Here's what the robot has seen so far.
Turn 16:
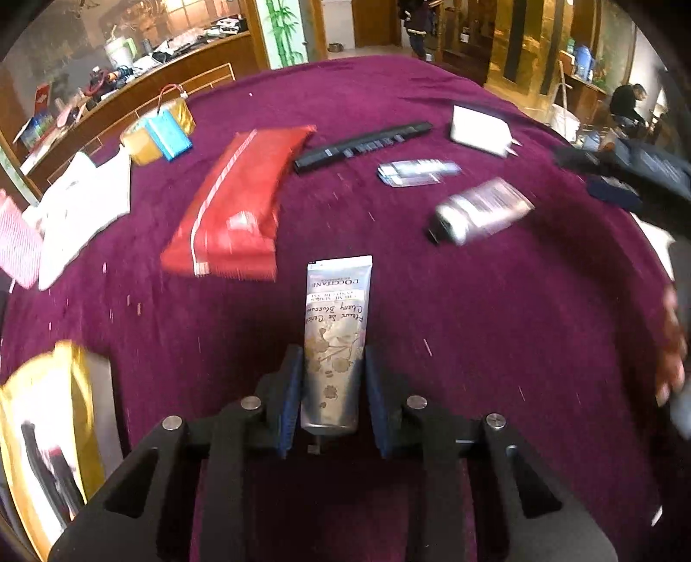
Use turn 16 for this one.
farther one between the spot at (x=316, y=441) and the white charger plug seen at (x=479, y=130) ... The white charger plug seen at (x=479, y=130).
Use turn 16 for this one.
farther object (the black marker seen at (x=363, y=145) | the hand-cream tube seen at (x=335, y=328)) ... The black marker.
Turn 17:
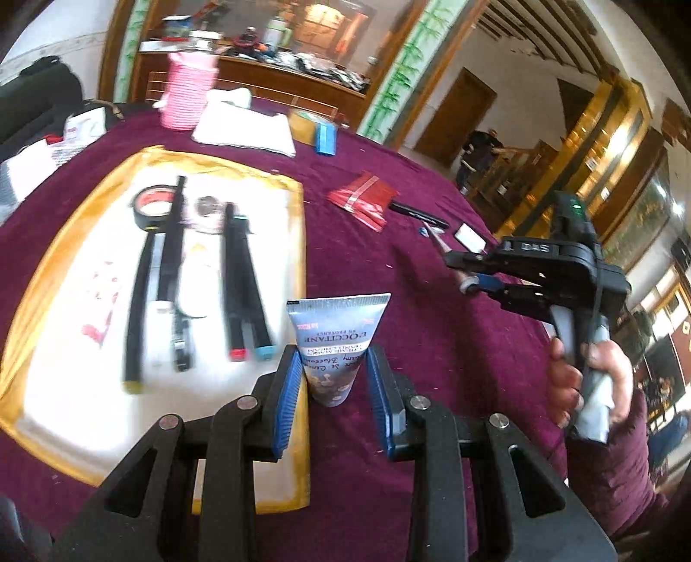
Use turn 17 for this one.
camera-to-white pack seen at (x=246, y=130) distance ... 0.409m.
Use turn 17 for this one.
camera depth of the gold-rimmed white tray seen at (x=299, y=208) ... 0.241m.
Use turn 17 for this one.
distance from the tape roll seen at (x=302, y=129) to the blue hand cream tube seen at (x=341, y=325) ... 0.501m.
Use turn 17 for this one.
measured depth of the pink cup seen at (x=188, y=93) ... 0.299m.
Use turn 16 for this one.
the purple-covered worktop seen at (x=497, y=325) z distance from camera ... 0.130m.
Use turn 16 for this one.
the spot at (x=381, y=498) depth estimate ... 0.093m.
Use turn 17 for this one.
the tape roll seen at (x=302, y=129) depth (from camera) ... 0.476m.
